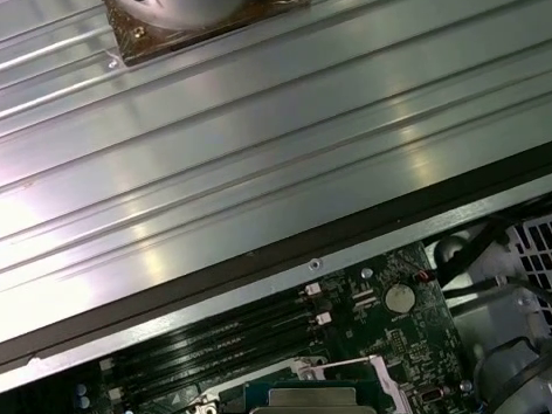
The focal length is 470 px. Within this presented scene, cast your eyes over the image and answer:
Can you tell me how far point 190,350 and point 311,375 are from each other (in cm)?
8.5

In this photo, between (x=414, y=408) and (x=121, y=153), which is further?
(x=121, y=153)

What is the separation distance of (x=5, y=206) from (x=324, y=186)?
25.7cm

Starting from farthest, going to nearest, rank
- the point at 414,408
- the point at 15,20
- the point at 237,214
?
the point at 15,20
the point at 237,214
the point at 414,408

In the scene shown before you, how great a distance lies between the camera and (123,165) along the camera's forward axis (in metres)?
0.373

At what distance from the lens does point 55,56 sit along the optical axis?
0.391m

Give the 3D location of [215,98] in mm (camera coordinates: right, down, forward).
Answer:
(-48, -86, 377)

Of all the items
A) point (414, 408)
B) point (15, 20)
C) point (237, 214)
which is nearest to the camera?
point (414, 408)

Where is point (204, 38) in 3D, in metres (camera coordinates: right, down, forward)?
(-0.058, -0.136, 0.381)

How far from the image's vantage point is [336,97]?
1.224 ft

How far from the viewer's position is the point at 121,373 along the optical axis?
31.0cm

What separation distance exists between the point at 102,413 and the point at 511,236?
1.027 ft

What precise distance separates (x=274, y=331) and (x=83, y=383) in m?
0.138

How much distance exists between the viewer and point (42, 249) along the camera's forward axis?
36.6cm

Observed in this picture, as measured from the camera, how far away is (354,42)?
0.379 m

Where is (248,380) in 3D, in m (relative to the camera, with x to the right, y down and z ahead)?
(-0.019, 0.119, 0.311)

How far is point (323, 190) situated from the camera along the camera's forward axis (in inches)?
14.34

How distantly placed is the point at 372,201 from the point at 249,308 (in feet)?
0.416

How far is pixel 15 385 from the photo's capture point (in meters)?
0.176

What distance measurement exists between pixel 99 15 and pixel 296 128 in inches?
7.53

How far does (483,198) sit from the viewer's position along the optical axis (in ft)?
0.588

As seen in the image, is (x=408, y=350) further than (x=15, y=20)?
No

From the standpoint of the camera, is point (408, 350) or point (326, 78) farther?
point (326, 78)
